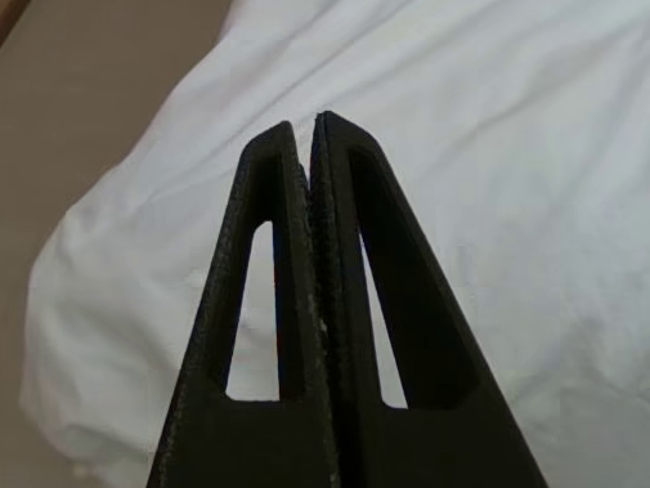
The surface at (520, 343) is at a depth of 543 millimeters.
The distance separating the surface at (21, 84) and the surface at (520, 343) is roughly 1388 millimeters.
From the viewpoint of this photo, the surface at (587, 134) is 573 millimeters away.
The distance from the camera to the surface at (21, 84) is 1650 millimeters.
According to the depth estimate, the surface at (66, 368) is 548 millimeters from the camera.
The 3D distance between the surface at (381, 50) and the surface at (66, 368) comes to 321 millimeters.
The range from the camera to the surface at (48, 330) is 551 millimeters.
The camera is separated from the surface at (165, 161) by 586 millimeters.
